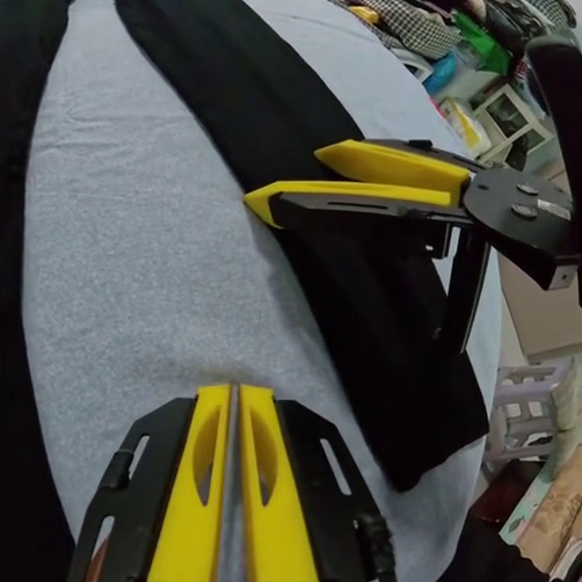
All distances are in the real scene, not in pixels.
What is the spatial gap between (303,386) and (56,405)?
0.101m

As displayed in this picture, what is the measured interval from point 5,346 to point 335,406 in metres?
0.140

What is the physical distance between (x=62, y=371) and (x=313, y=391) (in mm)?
104

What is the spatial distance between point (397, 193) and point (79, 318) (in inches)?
5.12

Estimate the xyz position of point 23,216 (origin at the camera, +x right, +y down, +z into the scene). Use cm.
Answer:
(-9.7, -3.7, 9.8)

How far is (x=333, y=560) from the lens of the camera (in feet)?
0.179

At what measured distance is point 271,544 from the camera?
5.8cm

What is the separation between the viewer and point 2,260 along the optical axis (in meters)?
0.091

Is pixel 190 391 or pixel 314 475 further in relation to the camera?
pixel 190 391

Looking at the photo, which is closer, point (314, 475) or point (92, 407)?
point (314, 475)

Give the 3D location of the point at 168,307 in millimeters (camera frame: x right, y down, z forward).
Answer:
(-43, 5, 111)

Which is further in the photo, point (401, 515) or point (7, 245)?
point (401, 515)

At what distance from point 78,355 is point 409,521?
19.6cm

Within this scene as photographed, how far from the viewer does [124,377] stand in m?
0.106

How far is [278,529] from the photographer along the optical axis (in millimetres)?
62

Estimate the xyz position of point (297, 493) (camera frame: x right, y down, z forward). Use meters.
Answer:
(0.003, 0.051, 0.073)

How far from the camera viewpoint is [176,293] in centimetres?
11.6

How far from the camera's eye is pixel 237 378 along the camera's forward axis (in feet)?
0.395

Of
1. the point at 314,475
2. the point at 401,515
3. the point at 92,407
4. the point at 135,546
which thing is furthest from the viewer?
the point at 401,515

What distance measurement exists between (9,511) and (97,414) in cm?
5.3

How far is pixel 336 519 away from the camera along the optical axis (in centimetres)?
6.6

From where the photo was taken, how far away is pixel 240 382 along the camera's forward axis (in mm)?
123

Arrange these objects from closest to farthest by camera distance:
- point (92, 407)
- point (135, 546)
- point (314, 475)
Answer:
point (135, 546), point (314, 475), point (92, 407)
